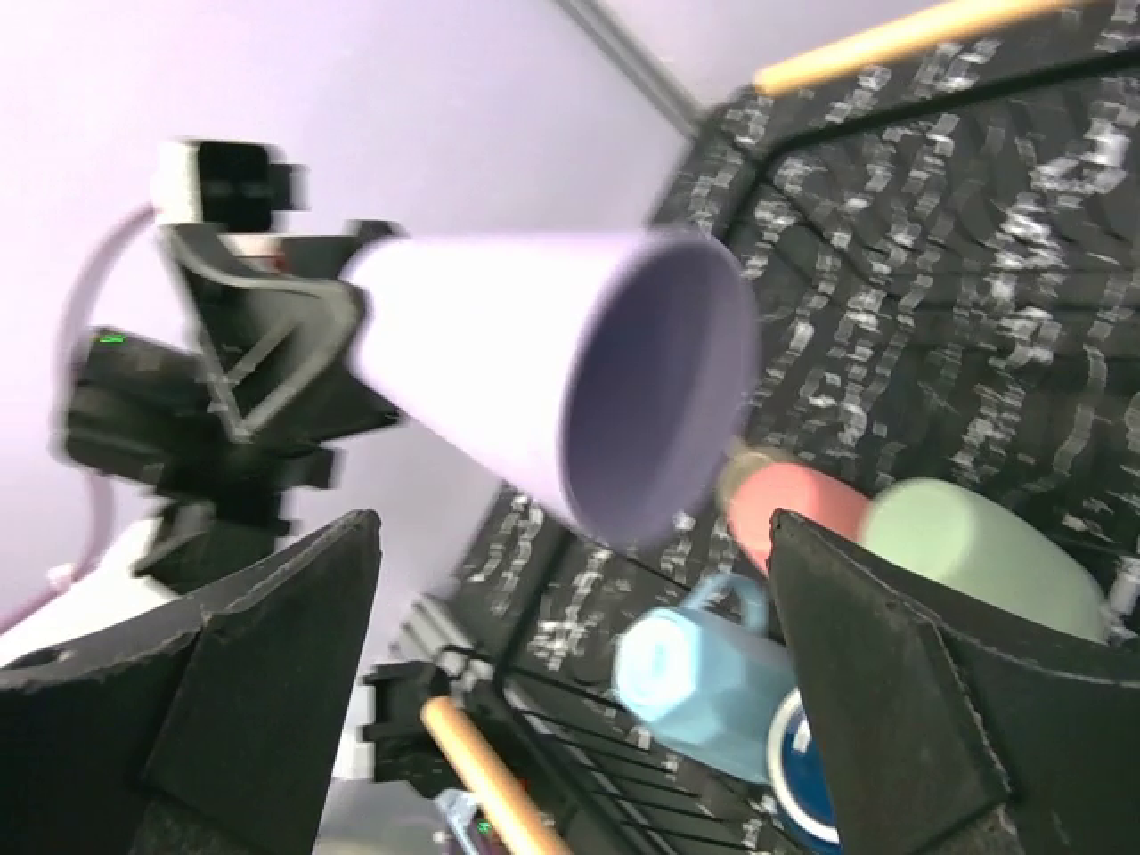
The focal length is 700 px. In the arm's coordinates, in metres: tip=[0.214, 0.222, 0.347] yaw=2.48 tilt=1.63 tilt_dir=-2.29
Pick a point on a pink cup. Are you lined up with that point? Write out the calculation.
Pink cup: pixel (797, 488)
Where the gripper would land if lowered straight down: (1105, 837)
Error right in the picture: about -0.033 m
Error up in the picture: about 0.147 m
Picture right, in the arm's axes = (cos(yaw), sin(yaw)) = (cos(2.48), sin(2.48)) = (-0.789, 0.614)
Picture up, in the arm's axes = (-sin(yaw), cos(yaw)) = (-0.614, -0.789)
Move = error right * picture right + error up * picture up = -0.033 * (-0.789, 0.614) + 0.147 * (-0.614, -0.789) = (-0.064, -0.136) m
New position = tip + move = (0.214, 0.222) + (-0.064, -0.136) = (0.150, 0.086) m
Distance to move = sqrt((-0.064)^2 + (-0.136)^2) = 0.150 m
Lined up (within 0.02 m)? 0.150 >= 0.02, so no
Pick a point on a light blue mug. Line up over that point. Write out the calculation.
Light blue mug: pixel (702, 677)
Where the gripper would land if lowered straight down: (1105, 837)
Error right in the picture: about -0.112 m
Error up in the picture: about 0.071 m
Picture right, in the arm's axes = (cos(yaw), sin(yaw)) = (cos(2.48), sin(2.48)) = (-0.789, 0.614)
Picture up, in the arm's axes = (-sin(yaw), cos(yaw)) = (-0.614, -0.789)
Move = error right * picture right + error up * picture up = -0.112 * (-0.789, 0.614) + 0.071 * (-0.614, -0.789) = (0.045, -0.125) m
New position = tip + move = (0.214, 0.222) + (0.045, -0.125) = (0.259, 0.097) m
Distance to move = sqrt(0.045^2 + (-0.125)^2) = 0.133 m
Lined up to begin with (within 0.02 m)? 0.133 >= 0.02, so no
